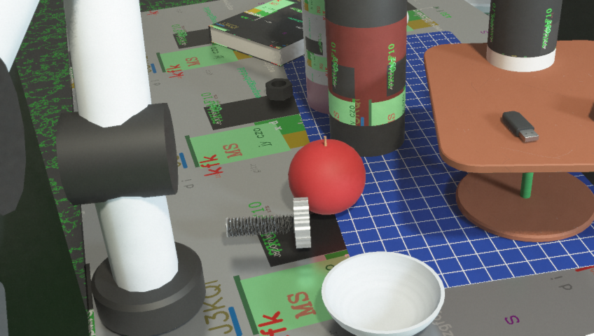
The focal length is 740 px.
**Question:** From the camera's point of view, is point (302,67) or the plug near (520,126) farther away?
**Answer:** point (302,67)

**Question:** From the camera's point of view, is the bolt near (275,225) or point (195,105) farther away?
**Answer:** point (195,105)

**Question:** From the camera's point of view, is the bowl near (383,294) or the nut near (279,89) farther away?
**Answer:** nut

